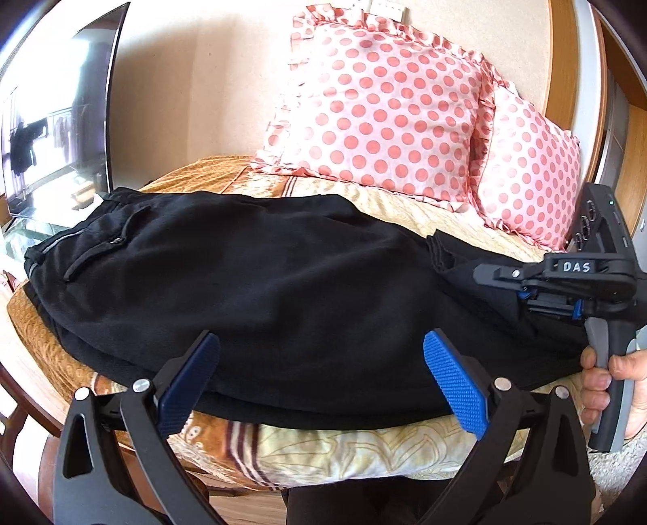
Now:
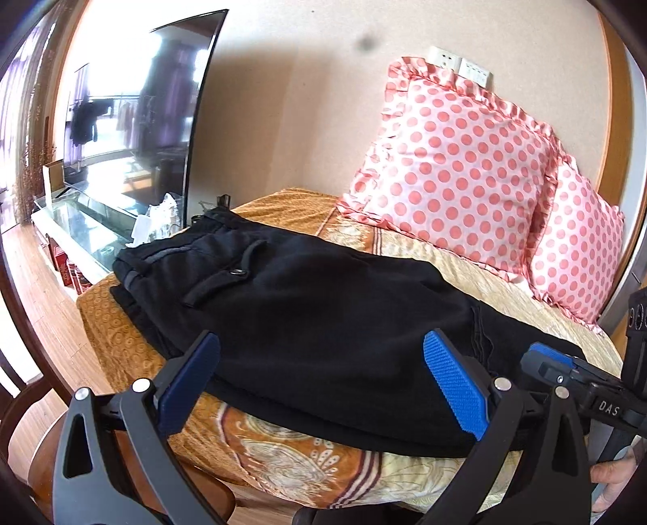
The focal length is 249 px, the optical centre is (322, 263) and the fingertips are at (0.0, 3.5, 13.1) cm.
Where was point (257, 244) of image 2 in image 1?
[139, 210]
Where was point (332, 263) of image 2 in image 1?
[214, 211]
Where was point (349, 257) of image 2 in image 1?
[238, 203]
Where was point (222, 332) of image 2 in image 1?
[92, 300]
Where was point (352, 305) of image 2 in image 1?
[233, 250]
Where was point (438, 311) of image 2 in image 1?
[349, 243]
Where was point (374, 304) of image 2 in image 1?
[262, 245]
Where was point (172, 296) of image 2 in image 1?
[56, 276]
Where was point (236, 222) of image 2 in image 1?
[132, 197]
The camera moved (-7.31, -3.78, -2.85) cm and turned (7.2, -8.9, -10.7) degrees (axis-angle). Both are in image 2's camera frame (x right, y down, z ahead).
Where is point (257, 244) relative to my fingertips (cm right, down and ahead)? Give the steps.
In image 1: (139, 210)
Lens distortion: too large to triangulate
Estimated depth ≈ 26.2 cm
Right of the camera ≈ -7.1 cm
Down from the camera ≈ -2.0 cm
From the fingertips = (right, down, depth) − fingertips = (-7.1, -2.0, 26.2) − (0.0, 3.5, 13.1) = (-7.1, -5.5, 13.1) cm
If I closed now, would that point be between the fingertips? no
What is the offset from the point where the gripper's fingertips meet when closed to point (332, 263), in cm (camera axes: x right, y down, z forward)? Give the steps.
In image 1: (214, 211)
Lens distortion: too large to triangulate
Estimated depth ≈ 27.4 cm
Right of the camera = (x − centre x) × depth / focal length = (332 − 322) × 27.4 / 249 = 1.1 cm
Down from the camera = (y − centre y) × depth / focal length = (263 − 263) × 27.4 / 249 = 0.0 cm
From the fingertips = (right, down, depth) − fingertips = (1.1, 0.0, 27.4) − (0.0, 3.5, 13.1) = (1.1, -3.5, 14.3) cm
If I closed now, would that point be between the fingertips? no
